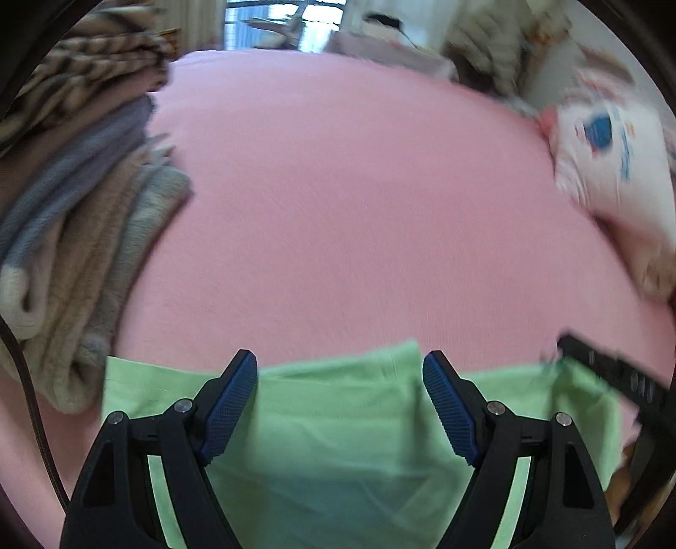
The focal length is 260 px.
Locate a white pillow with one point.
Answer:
(613, 169)

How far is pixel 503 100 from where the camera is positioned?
1.06 meters

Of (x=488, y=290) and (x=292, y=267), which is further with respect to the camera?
(x=488, y=290)

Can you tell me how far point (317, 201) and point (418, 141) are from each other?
0.20 metres

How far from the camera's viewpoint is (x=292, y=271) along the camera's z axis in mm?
139

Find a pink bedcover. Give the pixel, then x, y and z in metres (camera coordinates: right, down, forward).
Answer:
(359, 220), at (0.015, -0.045, 0.172)

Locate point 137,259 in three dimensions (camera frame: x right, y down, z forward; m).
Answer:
(-0.119, -0.016, 0.122)

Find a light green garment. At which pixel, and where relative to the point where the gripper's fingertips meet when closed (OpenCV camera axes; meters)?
(338, 444), offset (0.001, 0.037, -0.027)

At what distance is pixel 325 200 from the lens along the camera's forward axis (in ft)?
0.58

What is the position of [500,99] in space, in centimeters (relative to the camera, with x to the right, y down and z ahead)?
(103.0, -118.4, 107.8)

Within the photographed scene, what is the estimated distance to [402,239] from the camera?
170mm

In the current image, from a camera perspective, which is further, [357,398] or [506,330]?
[506,330]

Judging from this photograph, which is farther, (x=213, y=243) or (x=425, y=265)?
(x=425, y=265)

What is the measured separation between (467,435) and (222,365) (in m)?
0.10

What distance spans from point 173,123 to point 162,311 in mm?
255

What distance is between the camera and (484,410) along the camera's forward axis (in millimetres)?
68

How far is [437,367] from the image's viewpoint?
96 mm

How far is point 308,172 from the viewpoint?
7.58 inches

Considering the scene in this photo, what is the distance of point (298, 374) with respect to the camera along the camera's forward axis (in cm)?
11.3

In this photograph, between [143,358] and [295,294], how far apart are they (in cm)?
8.6
